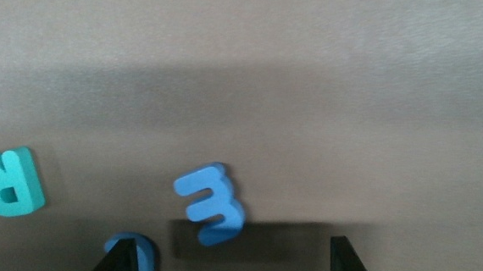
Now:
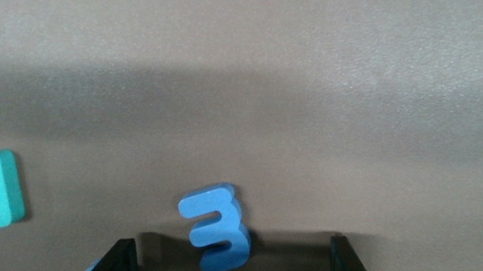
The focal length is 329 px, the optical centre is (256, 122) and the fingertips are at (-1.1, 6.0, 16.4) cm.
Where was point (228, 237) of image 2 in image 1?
[221, 211]
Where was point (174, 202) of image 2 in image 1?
[171, 183]
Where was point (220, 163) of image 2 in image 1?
[210, 145]
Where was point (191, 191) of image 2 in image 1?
[185, 172]
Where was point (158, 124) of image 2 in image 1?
[150, 114]
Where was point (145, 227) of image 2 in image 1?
[149, 208]
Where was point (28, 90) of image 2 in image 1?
[35, 92]
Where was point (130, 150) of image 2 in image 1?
[129, 139]
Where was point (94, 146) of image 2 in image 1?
[97, 138]
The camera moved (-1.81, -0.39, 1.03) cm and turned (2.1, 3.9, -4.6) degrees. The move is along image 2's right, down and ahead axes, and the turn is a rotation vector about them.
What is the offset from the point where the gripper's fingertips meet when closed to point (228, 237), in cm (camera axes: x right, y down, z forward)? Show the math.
In image 1: (221, 211)
Lens distortion: small
Without the rotation = (221, 211) rotated by (-2.1, -3.9, 4.6) degrees = (190, 221)
Parallax in x = 190 - 228 = -38 px
Pixels from centre = 190 - 256 = -66 px
Depth = (focal length * move right - pixels from centre * move ahead) / parallax = (329 * (-1.81) - (-66) * 1.03) / (-38) = (-595.49 - (-67.98)) / (-38) = -527.51 / (-38) = 13.9 cm
Right of the camera = (x - centre x) * depth / focal length = (228 - 256) * 13.9 / 329 = -1.2 cm
Down from the camera = (y - centre y) * depth / focal length = (237 - 122) * 13.9 / 329 = 4.9 cm
From the fingertips = (right, down, depth) - fingertips = (-1.2, 4.9, 13.9) - (-1.1, 6.0, 16.4) = (-0.1, -1.1, -2.5) cm
Would closing now pinch that exact spot? maybe
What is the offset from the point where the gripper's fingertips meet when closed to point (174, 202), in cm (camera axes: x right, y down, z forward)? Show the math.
In image 1: (171, 183)
Lens distortion: small
Without the rotation = (171, 183) rotated by (-2.1, -3.9, 4.6) degrees = (141, 189)
Parallax in x = 141 - 174 = -33 px
Pixels from centre = 141 - 256 = -115 px
Depth = (focal length * move right - pixels from centre * move ahead) / parallax = (329 * (-1.81) - (-115) * 1.03) / (-33) = (-595.49 - (-118.45)) / (-33) = -477.04 / (-33) = 14.5 cm
Right of the camera = (x - centre x) * depth / focal length = (174 - 256) * 14.5 / 329 = -3.6 cm
Down from the camera = (y - centre y) * depth / focal length = (202 - 122) * 14.5 / 329 = 3.5 cm
From the fingertips = (right, down, depth) - fingertips = (-3.6, 3.5, 14.5) - (-1.1, 6.0, 16.4) = (-2.5, -2.5, -1.9) cm
Would closing now pinch that exact spot? no
